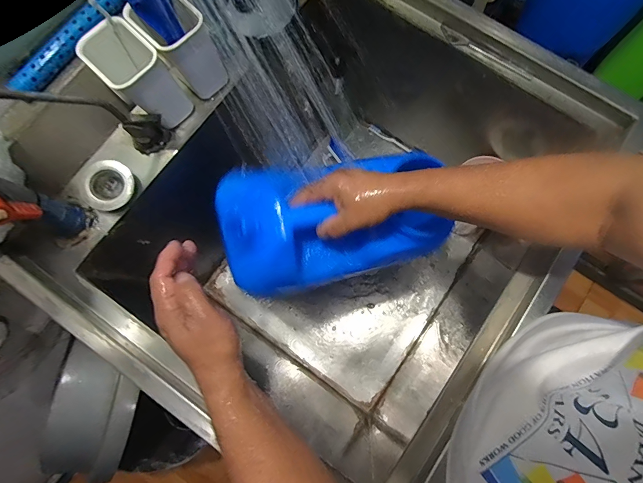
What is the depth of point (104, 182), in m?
0.49
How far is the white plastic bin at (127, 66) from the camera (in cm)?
47.2
